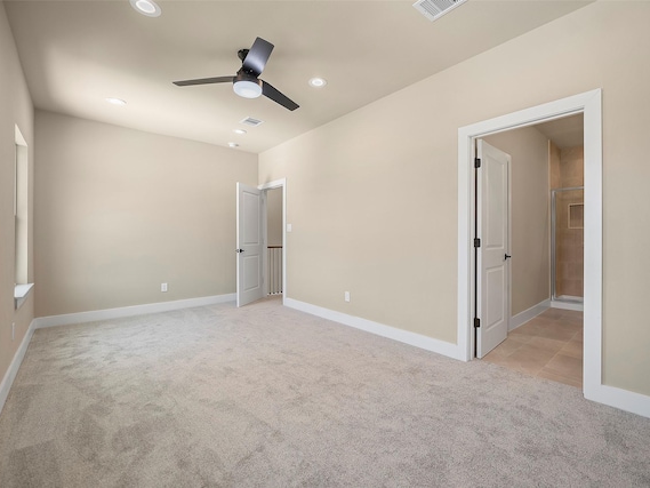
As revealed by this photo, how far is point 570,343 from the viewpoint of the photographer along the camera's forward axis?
317cm

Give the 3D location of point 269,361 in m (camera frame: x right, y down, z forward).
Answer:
(-0.51, 1.09, 2.88)

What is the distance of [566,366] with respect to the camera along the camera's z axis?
8.59ft

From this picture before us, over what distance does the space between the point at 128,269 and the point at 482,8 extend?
5.26 metres

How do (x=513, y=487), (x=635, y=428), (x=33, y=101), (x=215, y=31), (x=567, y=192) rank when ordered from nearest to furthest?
(x=513, y=487) → (x=635, y=428) → (x=215, y=31) → (x=33, y=101) → (x=567, y=192)

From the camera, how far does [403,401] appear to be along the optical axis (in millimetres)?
2120

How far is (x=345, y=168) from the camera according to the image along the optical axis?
4096mm

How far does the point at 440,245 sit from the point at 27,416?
3374 mm

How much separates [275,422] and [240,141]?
452 cm

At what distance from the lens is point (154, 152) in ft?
16.3

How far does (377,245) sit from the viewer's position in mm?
3641

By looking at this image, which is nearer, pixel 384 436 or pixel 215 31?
pixel 384 436

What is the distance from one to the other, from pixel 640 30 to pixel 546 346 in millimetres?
2764

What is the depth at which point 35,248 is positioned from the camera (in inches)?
162

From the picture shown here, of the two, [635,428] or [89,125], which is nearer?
[635,428]

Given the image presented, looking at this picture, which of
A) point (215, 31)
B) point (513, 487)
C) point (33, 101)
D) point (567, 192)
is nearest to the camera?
point (513, 487)

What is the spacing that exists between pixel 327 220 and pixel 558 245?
4163 millimetres

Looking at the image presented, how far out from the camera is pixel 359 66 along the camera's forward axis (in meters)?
2.89

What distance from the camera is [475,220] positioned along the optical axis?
2.83 meters

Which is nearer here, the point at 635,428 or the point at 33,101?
the point at 635,428

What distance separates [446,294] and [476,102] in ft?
5.89

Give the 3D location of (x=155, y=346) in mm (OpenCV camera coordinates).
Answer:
(-1781, 1090, 3341)

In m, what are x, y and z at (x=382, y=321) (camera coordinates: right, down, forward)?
(0.68, 0.91, 3.57)
